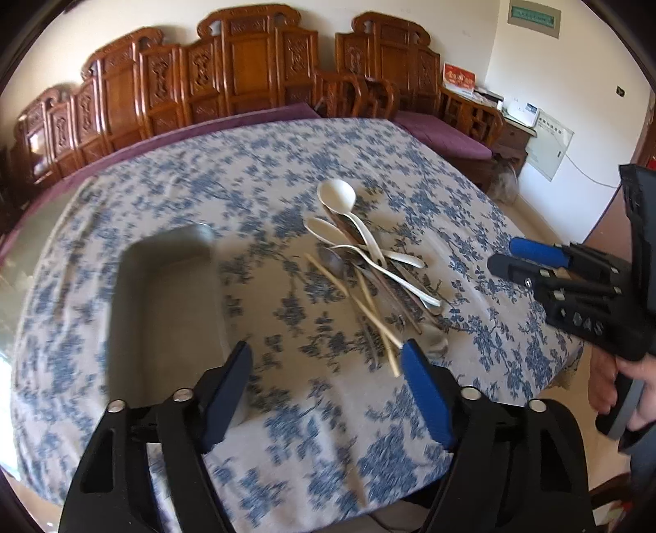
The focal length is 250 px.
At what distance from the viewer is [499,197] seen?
55.11 inches

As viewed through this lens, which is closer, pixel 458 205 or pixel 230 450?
pixel 230 450

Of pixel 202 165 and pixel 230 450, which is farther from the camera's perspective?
pixel 202 165

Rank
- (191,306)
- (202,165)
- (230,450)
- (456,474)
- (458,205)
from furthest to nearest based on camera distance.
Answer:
(202,165) > (458,205) > (191,306) > (230,450) > (456,474)

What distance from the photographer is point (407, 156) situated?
519mm

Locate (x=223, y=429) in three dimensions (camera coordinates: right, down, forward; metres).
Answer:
(-0.037, 0.053, 0.072)

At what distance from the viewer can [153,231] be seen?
1.042 ft

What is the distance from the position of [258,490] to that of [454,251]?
1.213 feet

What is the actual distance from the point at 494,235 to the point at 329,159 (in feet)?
1.143

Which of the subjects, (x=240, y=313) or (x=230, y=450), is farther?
(x=240, y=313)

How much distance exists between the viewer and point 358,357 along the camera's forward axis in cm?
23.1

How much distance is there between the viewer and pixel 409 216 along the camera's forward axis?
0.370 meters

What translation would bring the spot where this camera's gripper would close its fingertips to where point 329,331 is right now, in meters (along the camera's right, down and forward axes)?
(0.002, 0.017, 0.115)

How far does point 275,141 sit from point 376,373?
53.3cm

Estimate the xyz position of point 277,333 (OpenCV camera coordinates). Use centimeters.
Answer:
(-4.9, 5.4, 24.0)

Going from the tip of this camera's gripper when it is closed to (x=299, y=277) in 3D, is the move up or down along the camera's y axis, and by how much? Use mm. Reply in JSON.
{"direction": "up", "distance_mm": 36}

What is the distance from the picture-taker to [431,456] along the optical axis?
17.1 centimetres

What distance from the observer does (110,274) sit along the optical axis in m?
0.262

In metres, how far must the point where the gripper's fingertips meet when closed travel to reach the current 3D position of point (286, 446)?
0.120

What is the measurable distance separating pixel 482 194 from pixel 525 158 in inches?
58.00

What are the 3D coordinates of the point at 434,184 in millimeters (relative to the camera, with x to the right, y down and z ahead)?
(213, -189, 448)

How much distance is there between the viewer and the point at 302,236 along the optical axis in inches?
12.74

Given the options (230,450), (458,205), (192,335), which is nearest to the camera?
(230,450)

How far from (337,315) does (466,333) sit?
0.491ft

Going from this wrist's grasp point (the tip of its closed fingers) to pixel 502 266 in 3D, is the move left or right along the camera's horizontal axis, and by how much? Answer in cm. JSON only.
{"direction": "right", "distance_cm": 12.7}

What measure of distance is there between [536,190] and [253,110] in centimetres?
189.0

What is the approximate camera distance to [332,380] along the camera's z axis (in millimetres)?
216
